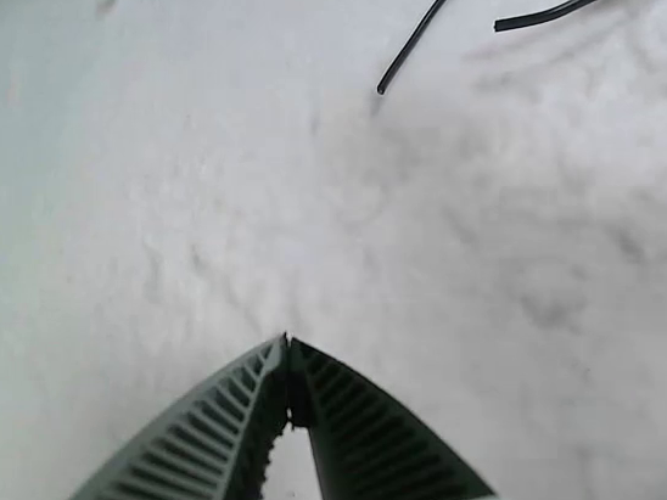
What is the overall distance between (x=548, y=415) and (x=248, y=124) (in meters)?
0.17

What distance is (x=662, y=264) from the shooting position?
176 millimetres

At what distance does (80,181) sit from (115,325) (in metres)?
0.08

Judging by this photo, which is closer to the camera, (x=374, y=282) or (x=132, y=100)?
(x=374, y=282)

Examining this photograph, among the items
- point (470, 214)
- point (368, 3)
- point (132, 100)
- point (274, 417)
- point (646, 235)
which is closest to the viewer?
point (274, 417)

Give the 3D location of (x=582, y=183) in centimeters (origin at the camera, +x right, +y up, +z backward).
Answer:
(8.7, 2.3, -19.4)

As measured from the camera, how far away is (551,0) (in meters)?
0.23

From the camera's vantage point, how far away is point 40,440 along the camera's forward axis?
22.2 centimetres

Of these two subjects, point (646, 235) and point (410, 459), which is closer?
point (410, 459)

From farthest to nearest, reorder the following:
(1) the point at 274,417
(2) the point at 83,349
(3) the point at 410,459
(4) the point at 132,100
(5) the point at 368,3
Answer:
(4) the point at 132,100 → (5) the point at 368,3 → (2) the point at 83,349 → (1) the point at 274,417 → (3) the point at 410,459

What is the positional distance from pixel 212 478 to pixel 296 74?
0.20m

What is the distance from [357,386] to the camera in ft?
0.36

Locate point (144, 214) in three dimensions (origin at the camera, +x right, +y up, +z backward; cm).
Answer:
(-8.7, 1.6, -25.1)

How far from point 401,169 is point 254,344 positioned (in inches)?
3.51

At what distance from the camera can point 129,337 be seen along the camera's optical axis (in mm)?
228

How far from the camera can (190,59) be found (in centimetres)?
28.1

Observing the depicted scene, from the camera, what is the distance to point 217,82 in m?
0.27

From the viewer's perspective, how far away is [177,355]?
0.22 meters

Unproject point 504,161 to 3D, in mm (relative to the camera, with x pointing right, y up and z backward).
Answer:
(64, 33, -206)

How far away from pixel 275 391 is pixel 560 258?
0.381ft

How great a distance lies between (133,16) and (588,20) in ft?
0.77

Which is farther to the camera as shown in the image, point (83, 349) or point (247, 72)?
point (247, 72)

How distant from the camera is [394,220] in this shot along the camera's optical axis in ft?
0.69
